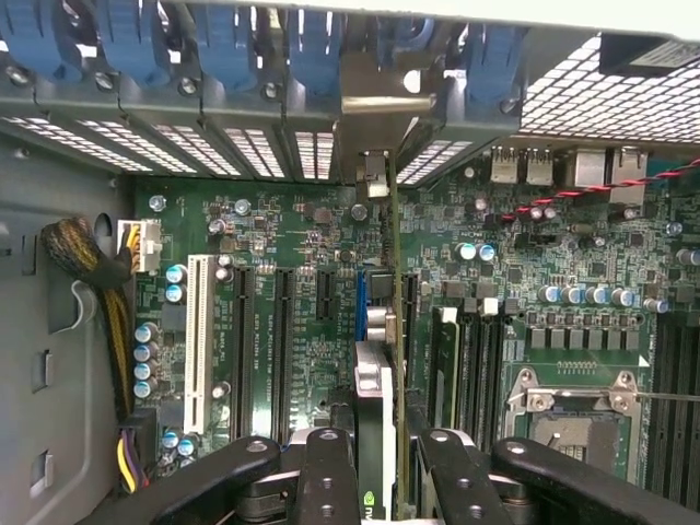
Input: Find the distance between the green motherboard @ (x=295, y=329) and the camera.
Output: 220 mm
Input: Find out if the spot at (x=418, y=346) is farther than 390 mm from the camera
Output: no
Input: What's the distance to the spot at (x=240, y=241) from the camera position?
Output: 217 mm
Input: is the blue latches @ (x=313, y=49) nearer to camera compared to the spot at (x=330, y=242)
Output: yes
